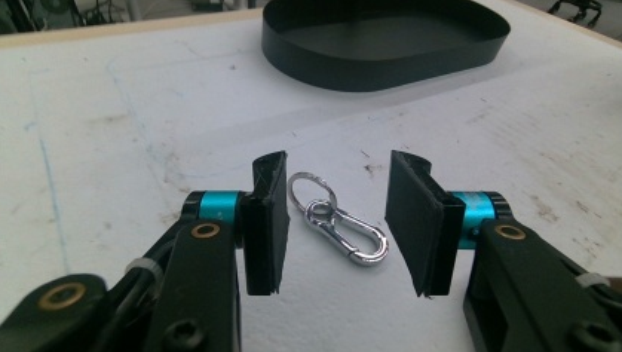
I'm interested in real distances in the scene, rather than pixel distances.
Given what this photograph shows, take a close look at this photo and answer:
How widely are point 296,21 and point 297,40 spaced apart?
33 mm

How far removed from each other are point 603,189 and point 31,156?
37.8cm

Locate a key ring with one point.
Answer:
[337,220]

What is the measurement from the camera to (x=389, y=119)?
25.8cm

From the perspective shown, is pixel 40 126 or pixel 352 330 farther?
pixel 40 126

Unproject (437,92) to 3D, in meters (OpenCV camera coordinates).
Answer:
(0.117, -0.077, 0.297)

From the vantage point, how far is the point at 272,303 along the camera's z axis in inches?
5.77

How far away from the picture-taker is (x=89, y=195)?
0.174 metres

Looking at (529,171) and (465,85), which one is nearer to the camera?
(529,171)

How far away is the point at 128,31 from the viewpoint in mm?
307

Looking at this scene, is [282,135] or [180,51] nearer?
[282,135]

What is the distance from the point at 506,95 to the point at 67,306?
359 mm

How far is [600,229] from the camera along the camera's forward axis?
0.668 ft

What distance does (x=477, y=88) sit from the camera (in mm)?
313

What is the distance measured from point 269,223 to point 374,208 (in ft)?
0.406

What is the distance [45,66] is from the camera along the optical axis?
25.2cm

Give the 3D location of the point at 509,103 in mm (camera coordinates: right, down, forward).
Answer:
(187, -68, 301)

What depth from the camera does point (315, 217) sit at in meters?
0.181
